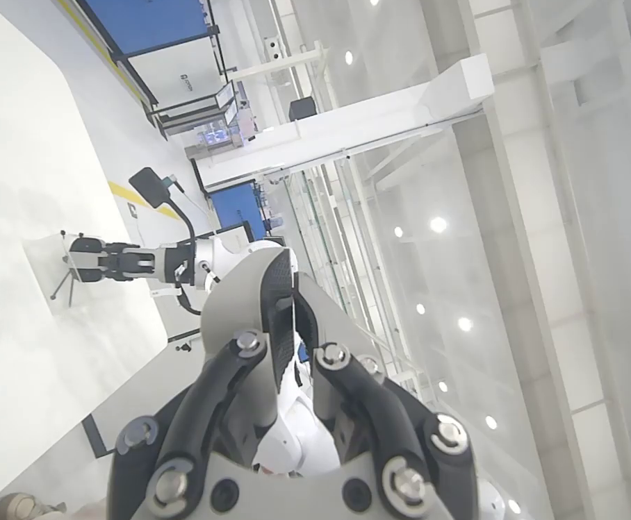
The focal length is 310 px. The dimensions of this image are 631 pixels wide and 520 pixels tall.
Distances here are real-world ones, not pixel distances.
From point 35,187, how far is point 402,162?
4.349m

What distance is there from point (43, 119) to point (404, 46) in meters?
4.275

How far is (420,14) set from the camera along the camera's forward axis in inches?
138.04

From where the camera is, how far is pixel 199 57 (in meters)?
2.247

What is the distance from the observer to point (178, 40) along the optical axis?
2075mm

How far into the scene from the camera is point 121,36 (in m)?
1.901

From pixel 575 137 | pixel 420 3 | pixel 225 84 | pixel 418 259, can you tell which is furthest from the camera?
pixel 418 259

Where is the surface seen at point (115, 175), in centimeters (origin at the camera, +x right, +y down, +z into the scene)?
(-106.2, -44.0, 154.4)

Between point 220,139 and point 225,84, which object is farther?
point 220,139

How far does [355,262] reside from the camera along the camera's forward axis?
4880 mm

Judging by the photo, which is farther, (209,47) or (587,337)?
(587,337)

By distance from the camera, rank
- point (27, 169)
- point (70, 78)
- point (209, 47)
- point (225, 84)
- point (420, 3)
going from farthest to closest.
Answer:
point (420, 3)
point (225, 84)
point (209, 47)
point (70, 78)
point (27, 169)

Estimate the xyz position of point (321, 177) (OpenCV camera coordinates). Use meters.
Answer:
(0.073, -1.236, 4.683)

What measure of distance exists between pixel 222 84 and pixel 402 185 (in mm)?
2715

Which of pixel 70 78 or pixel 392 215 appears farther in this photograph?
pixel 392 215

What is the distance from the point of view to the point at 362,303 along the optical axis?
4.941 m

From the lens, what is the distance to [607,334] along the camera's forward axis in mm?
3065

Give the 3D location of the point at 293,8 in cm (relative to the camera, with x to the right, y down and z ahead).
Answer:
(-33.0, -351.8, 434.7)

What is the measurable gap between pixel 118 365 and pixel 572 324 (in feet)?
12.983

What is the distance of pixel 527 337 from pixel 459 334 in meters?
0.790

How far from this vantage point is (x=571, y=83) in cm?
300.8

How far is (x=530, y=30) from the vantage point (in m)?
3.135

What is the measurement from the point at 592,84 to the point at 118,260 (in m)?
3.870
